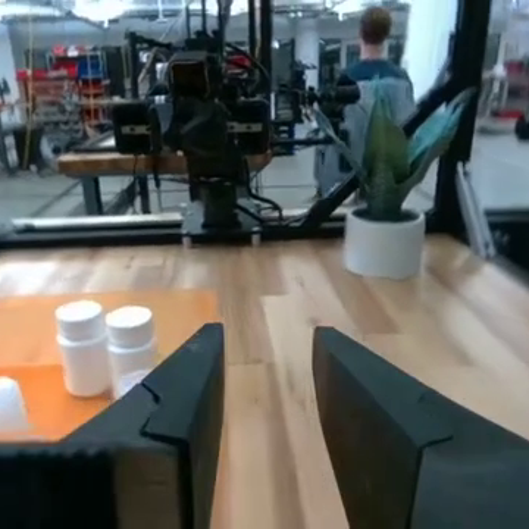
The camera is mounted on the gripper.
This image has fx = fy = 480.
(1) Distance the end effector must still advance to come level with the bottle @ (83, 335)? Answer in cm. Round it. Digits only.
Solution: 24
(2) Am I to the right of the bottle @ (83, 335), meaning I should slide left?
Solution: yep
